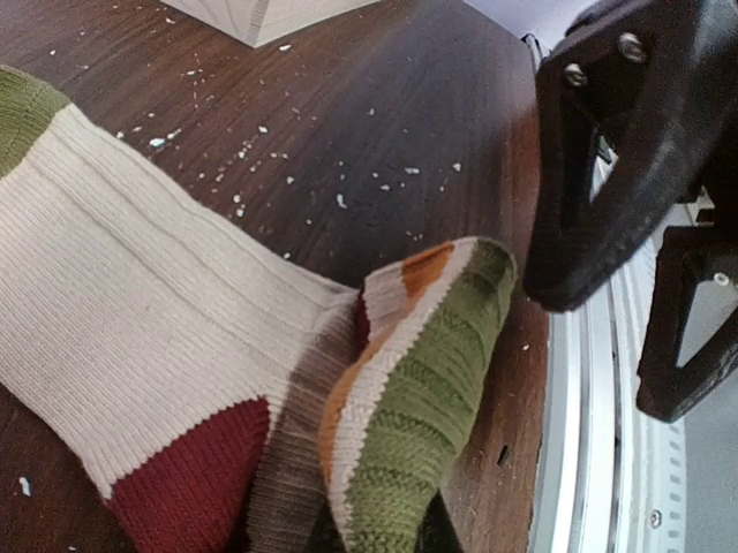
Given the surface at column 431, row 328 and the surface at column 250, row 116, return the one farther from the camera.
The surface at column 250, row 116

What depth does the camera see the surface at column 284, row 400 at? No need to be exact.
99 mm

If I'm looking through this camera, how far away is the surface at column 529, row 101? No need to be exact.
304 mm

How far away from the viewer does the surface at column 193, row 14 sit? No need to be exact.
163 mm

